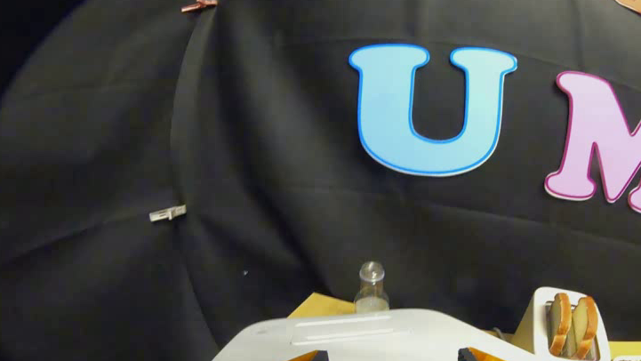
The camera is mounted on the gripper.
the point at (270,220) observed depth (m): 0.72
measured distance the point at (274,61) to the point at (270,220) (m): 0.45
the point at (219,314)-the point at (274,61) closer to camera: point at (274,61)
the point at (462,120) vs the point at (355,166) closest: point at (462,120)
